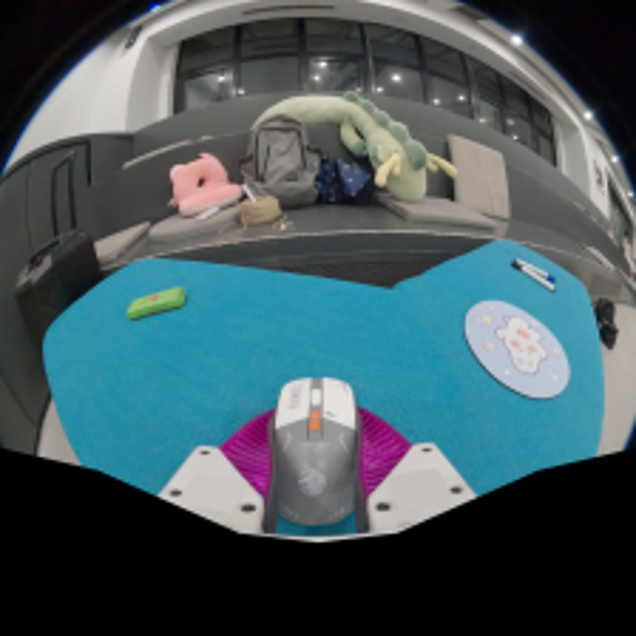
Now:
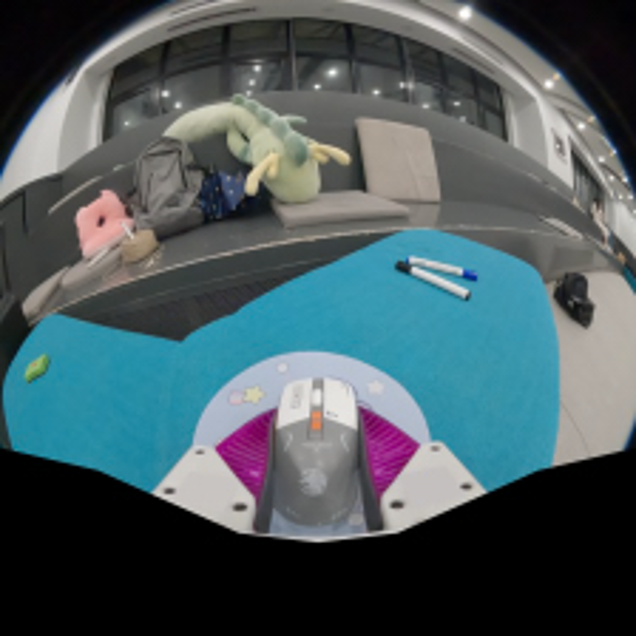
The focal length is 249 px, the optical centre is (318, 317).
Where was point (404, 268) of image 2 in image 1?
[517, 266]
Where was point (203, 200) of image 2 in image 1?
[319, 181]
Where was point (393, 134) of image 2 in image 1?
[476, 154]
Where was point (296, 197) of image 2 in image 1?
[409, 196]
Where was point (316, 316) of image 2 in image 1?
[485, 285]
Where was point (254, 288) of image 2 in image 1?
[388, 265]
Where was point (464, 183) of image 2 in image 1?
[526, 205]
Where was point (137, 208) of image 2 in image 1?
[250, 176]
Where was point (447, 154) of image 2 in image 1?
[515, 177]
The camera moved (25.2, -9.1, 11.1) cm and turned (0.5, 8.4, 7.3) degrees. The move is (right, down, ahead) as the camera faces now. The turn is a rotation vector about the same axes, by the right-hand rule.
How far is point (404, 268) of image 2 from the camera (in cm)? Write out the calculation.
Same point in image 1: (517, 266)
Lens distortion: too large to triangulate
Depth by eye: about 41.4 cm
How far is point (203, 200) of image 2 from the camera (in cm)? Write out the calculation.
Same point in image 1: (319, 181)
Lens distortion: too large to triangulate
Depth by eye: about 83.8 cm
